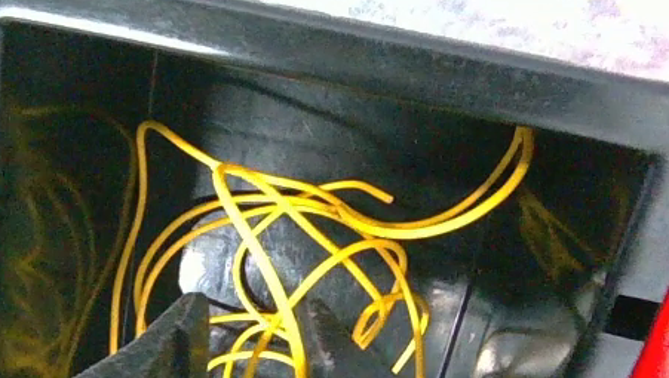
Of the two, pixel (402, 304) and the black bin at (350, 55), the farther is pixel (402, 304).
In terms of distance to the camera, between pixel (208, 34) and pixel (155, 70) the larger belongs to pixel (155, 70).
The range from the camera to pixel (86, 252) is 15 centimetres.
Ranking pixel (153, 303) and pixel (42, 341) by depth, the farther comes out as pixel (153, 303).
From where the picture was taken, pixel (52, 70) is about 12 centimetres away.
